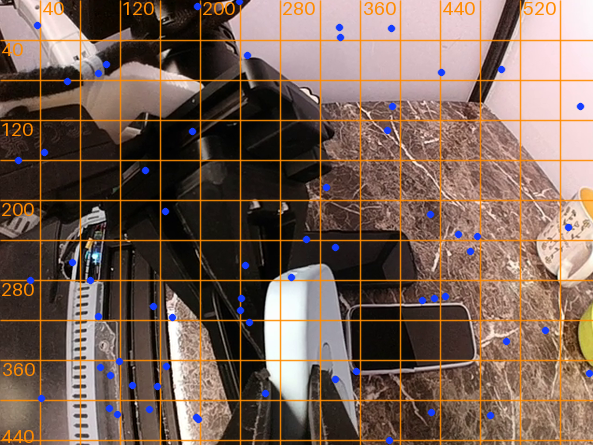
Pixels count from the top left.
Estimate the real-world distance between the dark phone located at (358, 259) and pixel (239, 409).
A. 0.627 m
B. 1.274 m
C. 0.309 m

C.

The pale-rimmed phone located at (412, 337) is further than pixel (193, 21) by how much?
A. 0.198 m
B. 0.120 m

A.

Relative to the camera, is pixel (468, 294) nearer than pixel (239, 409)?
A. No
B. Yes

A.

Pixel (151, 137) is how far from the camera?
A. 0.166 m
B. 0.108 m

B.

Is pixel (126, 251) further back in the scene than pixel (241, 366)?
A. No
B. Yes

B.

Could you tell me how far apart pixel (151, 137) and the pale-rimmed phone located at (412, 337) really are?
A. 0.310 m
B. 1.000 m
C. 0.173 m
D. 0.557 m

A.

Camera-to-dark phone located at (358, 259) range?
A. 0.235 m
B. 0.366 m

B.

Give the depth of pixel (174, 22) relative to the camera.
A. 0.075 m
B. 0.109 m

B.

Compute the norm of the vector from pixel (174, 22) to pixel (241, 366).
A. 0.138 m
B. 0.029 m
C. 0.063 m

A.

